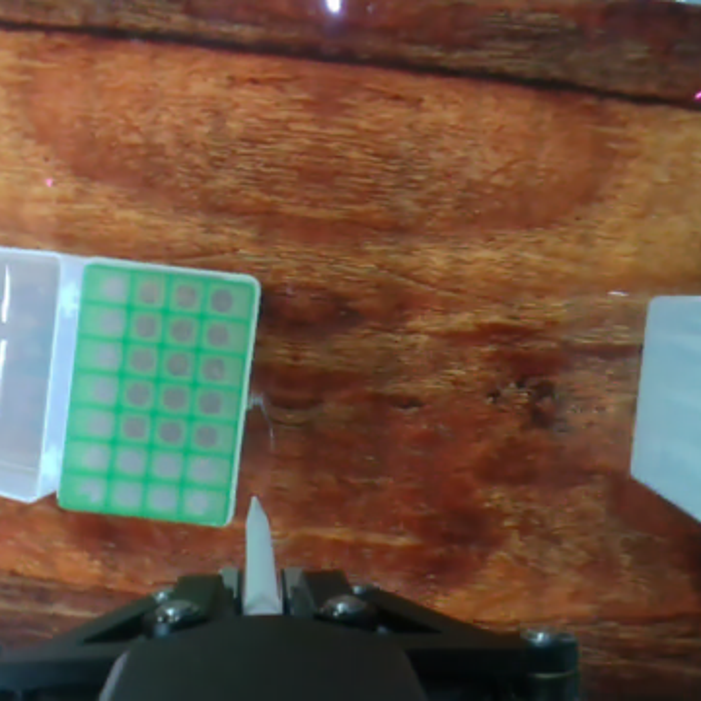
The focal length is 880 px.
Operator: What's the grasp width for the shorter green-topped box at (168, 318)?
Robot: Approximately 3.3 in.
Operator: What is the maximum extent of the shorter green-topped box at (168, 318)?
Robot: Approximately 4.8 in.
